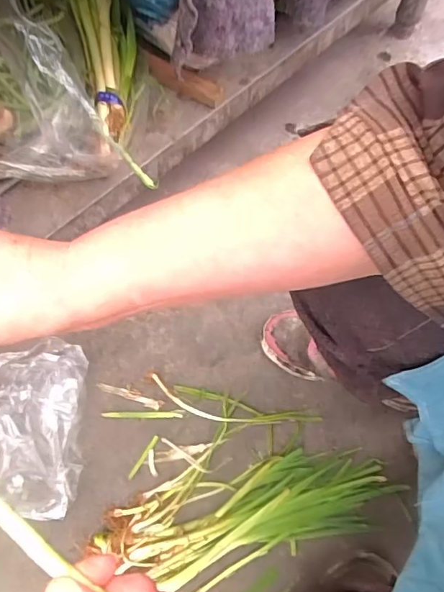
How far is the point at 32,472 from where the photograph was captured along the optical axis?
66.9 cm

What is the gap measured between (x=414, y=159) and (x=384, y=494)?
0.556 meters

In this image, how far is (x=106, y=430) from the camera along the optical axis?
0.728m

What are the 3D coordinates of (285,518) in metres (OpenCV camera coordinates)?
(0.086, 0.304, 0.657)

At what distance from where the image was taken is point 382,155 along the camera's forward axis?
245 millimetres

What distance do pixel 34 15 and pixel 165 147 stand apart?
0.817ft

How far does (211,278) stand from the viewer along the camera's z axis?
25.1cm

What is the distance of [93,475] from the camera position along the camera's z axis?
0.706 m

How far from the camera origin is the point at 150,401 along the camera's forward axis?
2.415 ft

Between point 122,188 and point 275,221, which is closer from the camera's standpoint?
point 275,221

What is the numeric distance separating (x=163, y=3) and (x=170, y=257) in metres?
0.551

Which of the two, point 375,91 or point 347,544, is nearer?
point 375,91

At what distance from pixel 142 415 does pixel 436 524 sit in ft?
1.518

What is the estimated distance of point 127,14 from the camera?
2.311 feet

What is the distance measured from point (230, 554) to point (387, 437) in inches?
10.83

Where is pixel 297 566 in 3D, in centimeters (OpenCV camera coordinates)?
(10.3, 36.9, 65.4)

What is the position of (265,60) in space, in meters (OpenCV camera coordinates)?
(0.063, -0.339, 0.747)

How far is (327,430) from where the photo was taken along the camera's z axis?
0.717 meters

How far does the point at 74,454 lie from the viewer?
0.688m

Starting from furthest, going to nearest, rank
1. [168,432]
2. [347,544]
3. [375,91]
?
1. [168,432]
2. [347,544]
3. [375,91]

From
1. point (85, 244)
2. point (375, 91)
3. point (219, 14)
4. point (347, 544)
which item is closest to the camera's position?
point (85, 244)

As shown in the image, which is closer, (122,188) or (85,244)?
(85,244)

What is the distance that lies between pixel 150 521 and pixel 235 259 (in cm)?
54.1
